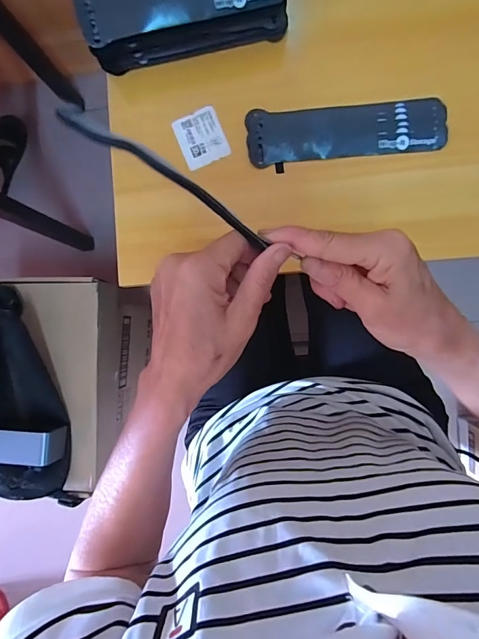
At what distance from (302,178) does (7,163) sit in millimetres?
826

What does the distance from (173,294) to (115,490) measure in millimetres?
158

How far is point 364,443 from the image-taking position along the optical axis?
0.31 m

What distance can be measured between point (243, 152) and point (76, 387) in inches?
16.78

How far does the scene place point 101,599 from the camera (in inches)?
9.63

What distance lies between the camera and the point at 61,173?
0.93 metres

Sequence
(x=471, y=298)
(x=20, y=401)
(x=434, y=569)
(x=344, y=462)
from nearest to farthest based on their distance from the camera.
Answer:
1. (x=434, y=569)
2. (x=344, y=462)
3. (x=20, y=401)
4. (x=471, y=298)

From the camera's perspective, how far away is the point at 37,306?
1.907 ft

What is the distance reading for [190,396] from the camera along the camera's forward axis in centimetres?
23.6

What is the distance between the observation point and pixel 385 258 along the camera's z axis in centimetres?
22.1

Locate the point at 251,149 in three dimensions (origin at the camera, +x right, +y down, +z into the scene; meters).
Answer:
(0.013, -0.180, 0.402)

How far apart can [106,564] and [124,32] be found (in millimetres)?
479

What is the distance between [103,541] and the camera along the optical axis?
0.28m

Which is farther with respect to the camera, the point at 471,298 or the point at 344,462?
the point at 471,298

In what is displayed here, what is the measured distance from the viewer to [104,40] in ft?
1.24

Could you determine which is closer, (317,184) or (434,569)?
(434,569)

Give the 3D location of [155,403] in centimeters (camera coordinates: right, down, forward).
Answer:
(-5.4, 5.3, 24.1)

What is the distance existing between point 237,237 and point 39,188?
0.89 meters

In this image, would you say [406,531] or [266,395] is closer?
[406,531]

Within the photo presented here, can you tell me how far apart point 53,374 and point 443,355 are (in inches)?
20.95

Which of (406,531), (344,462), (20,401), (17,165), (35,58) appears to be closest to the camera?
(406,531)

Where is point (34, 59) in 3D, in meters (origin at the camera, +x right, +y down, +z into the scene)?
(-0.408, -0.519, 0.756)

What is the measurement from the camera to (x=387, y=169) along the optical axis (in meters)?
0.45
